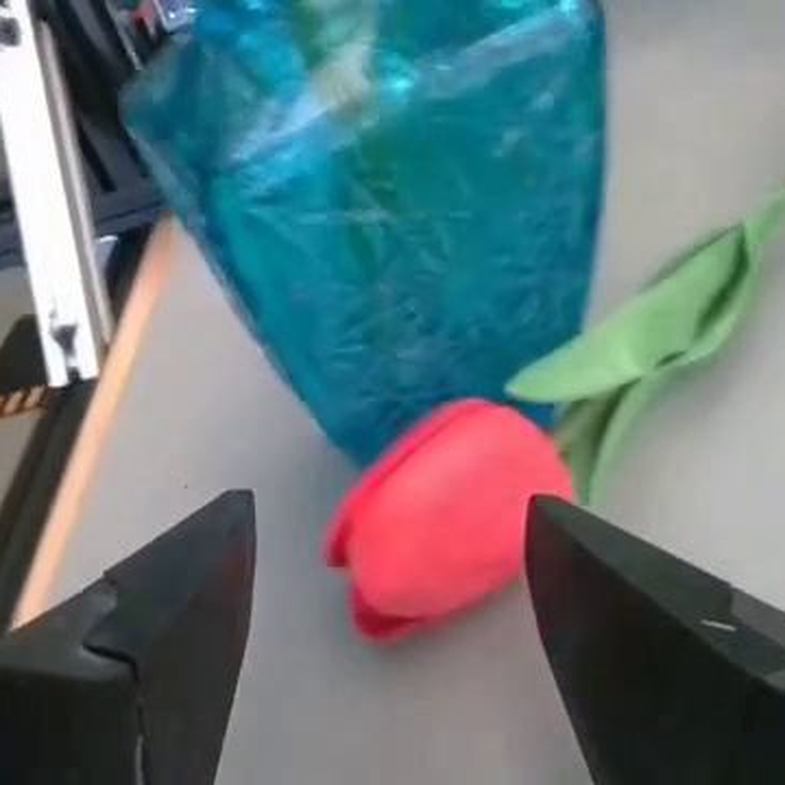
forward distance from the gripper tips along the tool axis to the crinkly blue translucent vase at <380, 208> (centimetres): 1.1
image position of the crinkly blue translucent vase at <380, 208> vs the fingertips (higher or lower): higher
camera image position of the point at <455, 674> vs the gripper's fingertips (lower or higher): lower
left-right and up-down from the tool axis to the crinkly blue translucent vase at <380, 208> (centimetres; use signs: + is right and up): (-0.3, 4.5)
